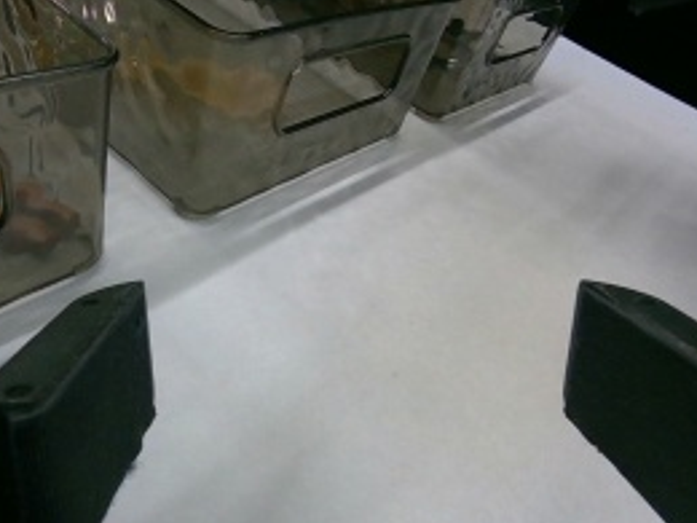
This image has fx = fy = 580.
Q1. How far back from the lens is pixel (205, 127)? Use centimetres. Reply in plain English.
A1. About 20 cm.

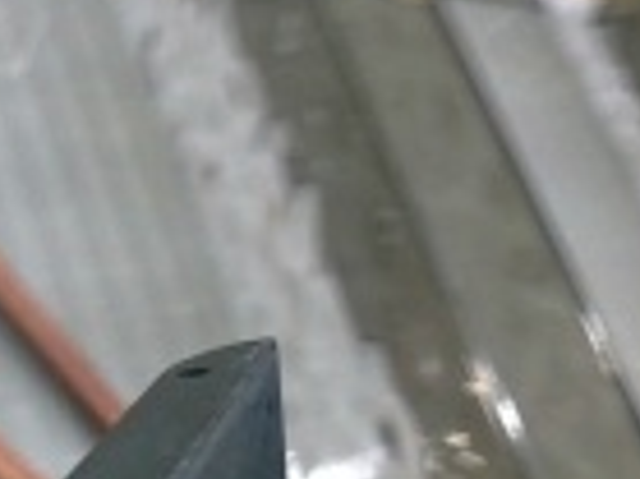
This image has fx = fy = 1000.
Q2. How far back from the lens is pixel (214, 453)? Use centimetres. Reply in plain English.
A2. About 8 cm.

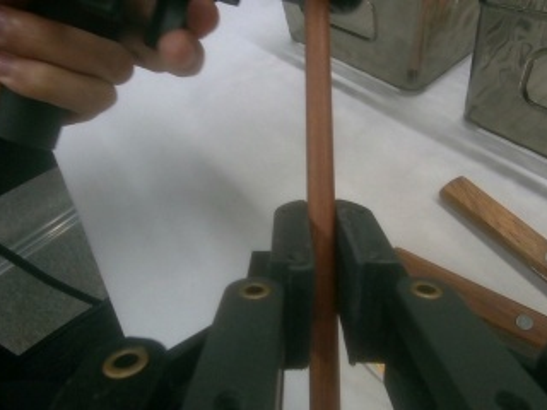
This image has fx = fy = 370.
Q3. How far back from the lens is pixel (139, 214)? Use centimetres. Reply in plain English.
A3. About 26 cm.

